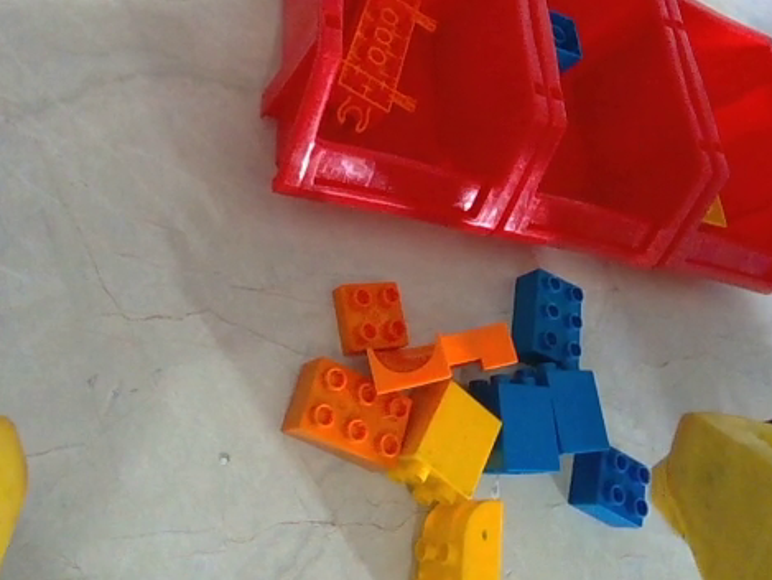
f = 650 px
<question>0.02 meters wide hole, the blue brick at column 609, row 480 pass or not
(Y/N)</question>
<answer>N.</answer>
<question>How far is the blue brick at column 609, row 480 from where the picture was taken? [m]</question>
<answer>0.320 meters.</answer>
